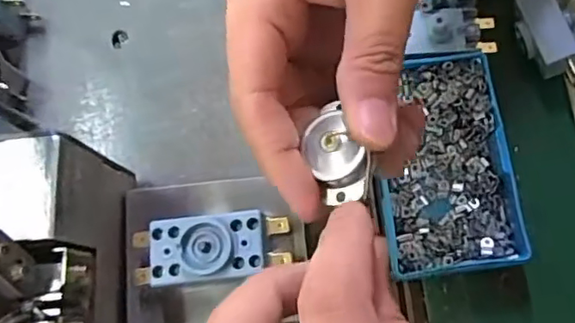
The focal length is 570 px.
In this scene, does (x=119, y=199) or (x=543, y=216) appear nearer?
(x=119, y=199)

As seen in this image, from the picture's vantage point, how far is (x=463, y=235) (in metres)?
0.291

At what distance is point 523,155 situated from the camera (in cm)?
31.0

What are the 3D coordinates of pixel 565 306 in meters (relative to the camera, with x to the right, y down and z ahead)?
(0.147, 0.076, 0.287)

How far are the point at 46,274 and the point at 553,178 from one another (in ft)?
0.834

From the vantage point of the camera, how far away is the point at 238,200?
0.873 ft

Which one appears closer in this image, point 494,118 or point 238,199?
point 238,199

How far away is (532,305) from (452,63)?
5.37 inches

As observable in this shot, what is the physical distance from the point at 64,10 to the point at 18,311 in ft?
0.596

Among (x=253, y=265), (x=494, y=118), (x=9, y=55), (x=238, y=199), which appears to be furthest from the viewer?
(x=9, y=55)

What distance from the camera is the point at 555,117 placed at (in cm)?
31.3

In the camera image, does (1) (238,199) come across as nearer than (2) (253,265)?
No

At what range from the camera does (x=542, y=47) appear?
29.6cm

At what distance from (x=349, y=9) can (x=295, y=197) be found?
0.061 meters

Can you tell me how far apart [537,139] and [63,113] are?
0.852 feet

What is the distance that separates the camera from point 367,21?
0.568 feet

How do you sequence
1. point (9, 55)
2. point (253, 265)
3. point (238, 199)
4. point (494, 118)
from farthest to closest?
1. point (9, 55)
2. point (494, 118)
3. point (238, 199)
4. point (253, 265)

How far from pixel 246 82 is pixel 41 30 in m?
0.194

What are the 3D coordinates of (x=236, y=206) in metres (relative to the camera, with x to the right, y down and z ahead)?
(-0.022, 0.020, 0.265)

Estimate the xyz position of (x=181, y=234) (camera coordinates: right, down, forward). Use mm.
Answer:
(-42, 30, 241)

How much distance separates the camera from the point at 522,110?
0.313m

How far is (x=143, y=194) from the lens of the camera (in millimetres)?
270

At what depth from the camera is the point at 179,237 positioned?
0.242 m
